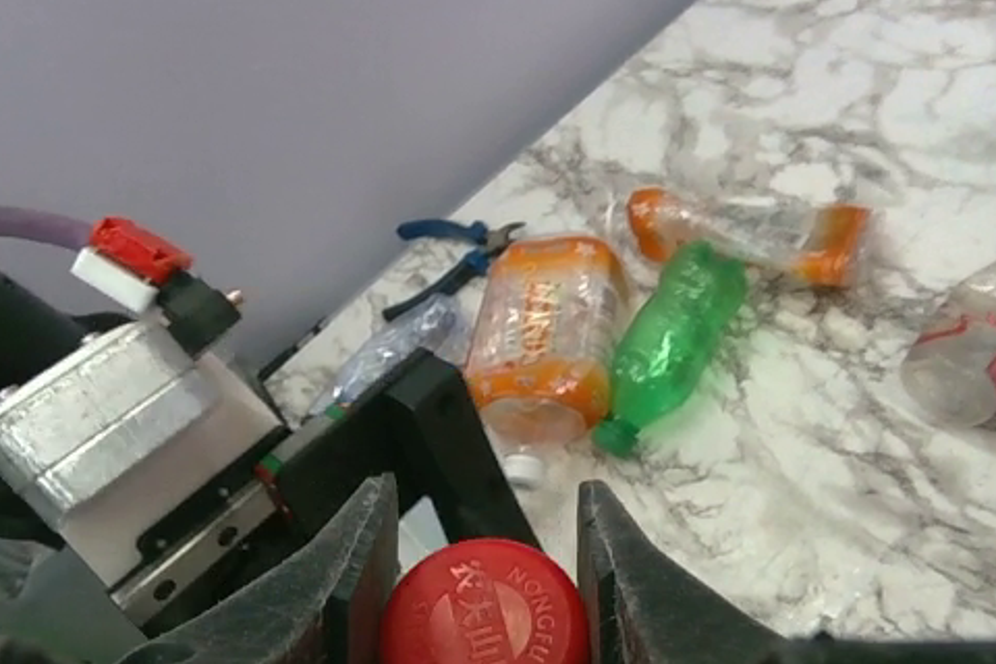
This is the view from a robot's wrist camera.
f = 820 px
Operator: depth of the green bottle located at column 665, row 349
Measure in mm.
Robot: 555 millimetres.
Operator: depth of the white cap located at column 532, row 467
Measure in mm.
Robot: 556 millimetres.
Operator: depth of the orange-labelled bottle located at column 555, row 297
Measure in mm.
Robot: 596 millimetres.
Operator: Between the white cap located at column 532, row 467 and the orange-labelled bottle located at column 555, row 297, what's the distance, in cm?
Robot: 12.8 centimetres.
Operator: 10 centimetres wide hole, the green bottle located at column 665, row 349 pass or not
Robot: Yep.
